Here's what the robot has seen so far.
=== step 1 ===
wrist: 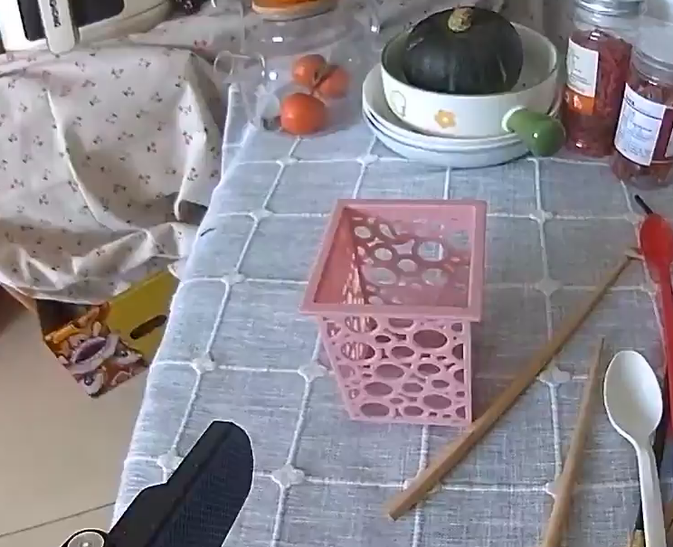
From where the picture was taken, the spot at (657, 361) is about 11.5 in away.
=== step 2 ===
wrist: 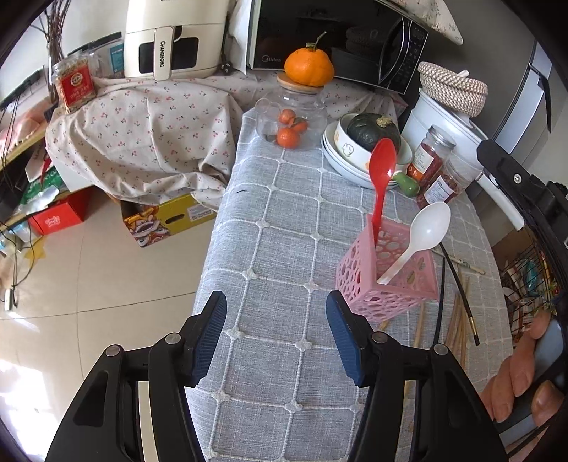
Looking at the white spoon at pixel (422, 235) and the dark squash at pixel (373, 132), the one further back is the dark squash.
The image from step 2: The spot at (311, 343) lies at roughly 8.4 in from the camera.
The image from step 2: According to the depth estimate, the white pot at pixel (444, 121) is 11.2 in from the camera.
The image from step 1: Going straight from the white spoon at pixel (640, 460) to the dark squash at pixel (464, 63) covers 12.2 in.
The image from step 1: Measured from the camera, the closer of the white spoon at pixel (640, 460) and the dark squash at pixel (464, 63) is the white spoon.
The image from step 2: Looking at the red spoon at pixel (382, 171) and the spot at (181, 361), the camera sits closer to the spot at (181, 361).
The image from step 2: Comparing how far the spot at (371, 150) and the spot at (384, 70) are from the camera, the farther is the spot at (384, 70).
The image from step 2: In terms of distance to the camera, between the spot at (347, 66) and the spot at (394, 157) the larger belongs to the spot at (347, 66).
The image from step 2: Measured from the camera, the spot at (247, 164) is 13.7 in away.
